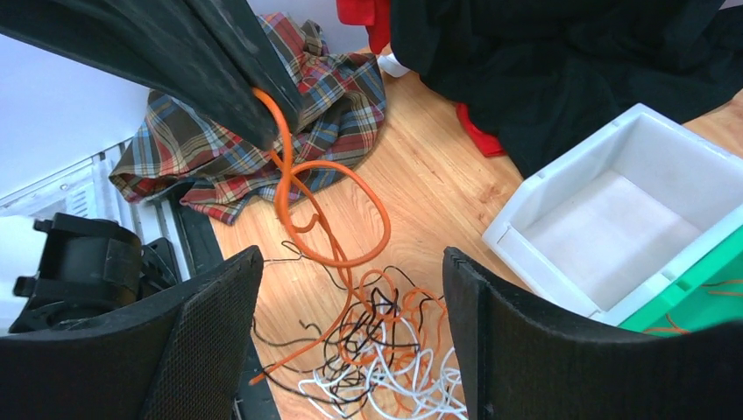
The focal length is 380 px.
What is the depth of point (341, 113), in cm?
43.6
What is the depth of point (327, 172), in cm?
44.4
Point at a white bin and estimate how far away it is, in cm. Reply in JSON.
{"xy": [618, 216], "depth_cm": 36.2}
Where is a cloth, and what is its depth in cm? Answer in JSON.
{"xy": [548, 63], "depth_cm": 43.9}
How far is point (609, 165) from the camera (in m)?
0.385
